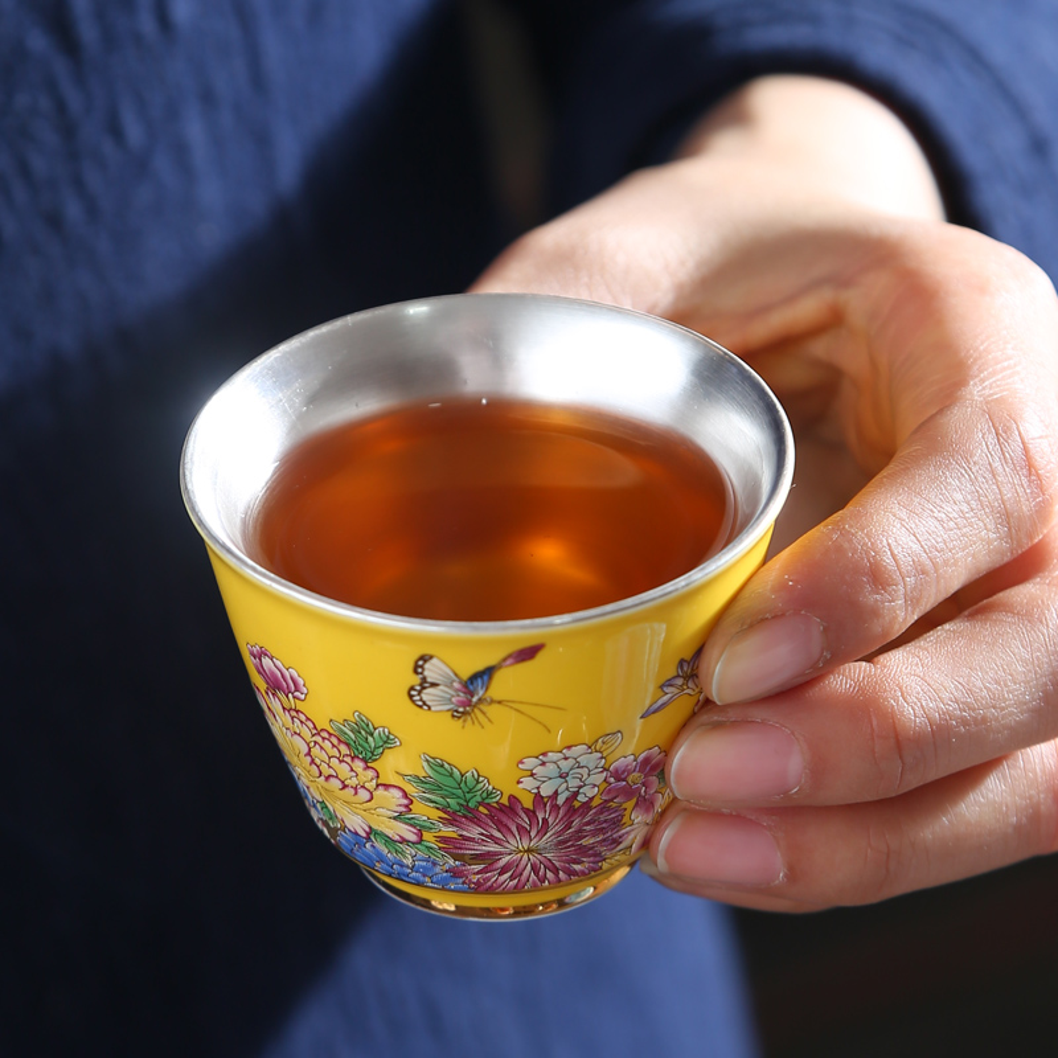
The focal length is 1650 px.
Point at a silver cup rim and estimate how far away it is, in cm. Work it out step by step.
Location: (497, 626)
Edges: (185, 499), (788, 483)
Span in the image = sqrt((788 - 185)^2 + (499 - 483)^2) = 603 px
Physical span ≈ 6.3 cm
Depth = focal length * physical span / span in the image = 1650 * 6.3 / 603 = 17.2 cm
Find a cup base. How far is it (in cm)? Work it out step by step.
Location: (500, 901)
Edges: (378, 888), (630, 869)
Span in the image = sqrt((630 - 378)^2 + (888 - 869)^2) = 253 px
Physical span ≈ 3.0 cm
Depth = focal length * physical span / span in the image = 1650 * 3.0 / 253 = 19.6 cm
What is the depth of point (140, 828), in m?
0.26
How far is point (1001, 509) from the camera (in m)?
0.21
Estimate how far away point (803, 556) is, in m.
0.19
